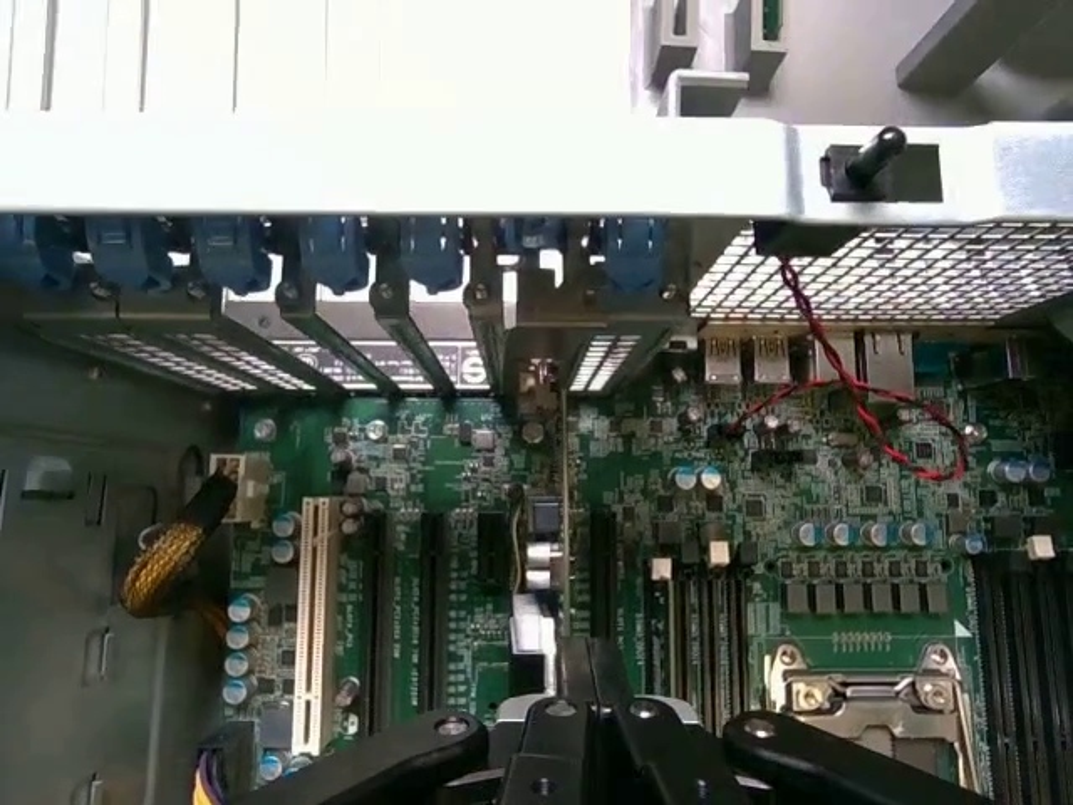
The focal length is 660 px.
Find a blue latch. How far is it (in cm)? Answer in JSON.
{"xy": [329, 238], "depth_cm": 12.8}
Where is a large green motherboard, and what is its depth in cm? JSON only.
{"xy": [768, 554], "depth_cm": 24.5}
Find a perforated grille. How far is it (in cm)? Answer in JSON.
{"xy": [984, 272], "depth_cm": 17.5}
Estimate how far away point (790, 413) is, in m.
0.251
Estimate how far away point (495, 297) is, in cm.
14.4
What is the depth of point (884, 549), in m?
0.246
